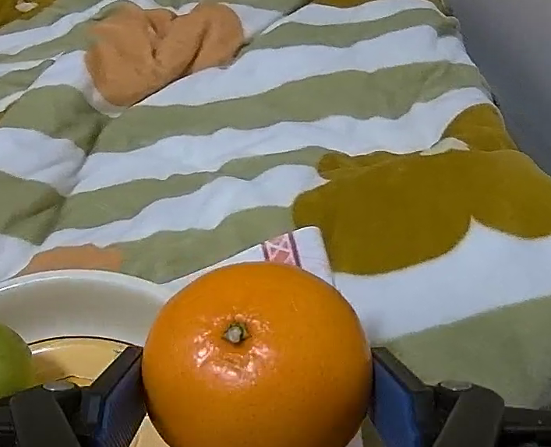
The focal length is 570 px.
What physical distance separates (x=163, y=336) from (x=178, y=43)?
0.689 m

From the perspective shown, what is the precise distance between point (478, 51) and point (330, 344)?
3.274ft

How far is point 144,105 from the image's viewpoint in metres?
0.713

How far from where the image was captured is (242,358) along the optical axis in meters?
0.112

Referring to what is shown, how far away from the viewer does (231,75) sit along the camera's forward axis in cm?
72.4

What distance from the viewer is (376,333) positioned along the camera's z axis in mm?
381

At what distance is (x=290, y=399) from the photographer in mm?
110

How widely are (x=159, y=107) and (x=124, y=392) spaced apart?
63.1cm

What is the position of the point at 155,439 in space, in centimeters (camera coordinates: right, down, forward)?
(-4.8, 8.7, 22.0)

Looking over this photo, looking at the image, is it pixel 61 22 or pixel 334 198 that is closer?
pixel 334 198

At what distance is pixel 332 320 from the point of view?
120mm

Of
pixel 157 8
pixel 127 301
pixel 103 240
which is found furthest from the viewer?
pixel 157 8

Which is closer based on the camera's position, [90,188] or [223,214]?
[223,214]

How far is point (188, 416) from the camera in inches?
4.42

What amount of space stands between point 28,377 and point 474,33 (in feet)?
3.254

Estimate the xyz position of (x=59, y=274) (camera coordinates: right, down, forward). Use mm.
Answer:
(-96, 23, 249)

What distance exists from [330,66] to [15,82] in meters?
0.443

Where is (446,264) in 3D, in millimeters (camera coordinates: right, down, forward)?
(115, 27, 381)

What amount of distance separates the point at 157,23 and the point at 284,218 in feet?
1.507

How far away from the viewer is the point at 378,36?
0.719 m

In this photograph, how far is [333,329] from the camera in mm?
119

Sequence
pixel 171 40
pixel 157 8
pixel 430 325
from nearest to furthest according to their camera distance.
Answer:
pixel 430 325, pixel 171 40, pixel 157 8

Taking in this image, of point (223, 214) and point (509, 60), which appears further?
point (509, 60)
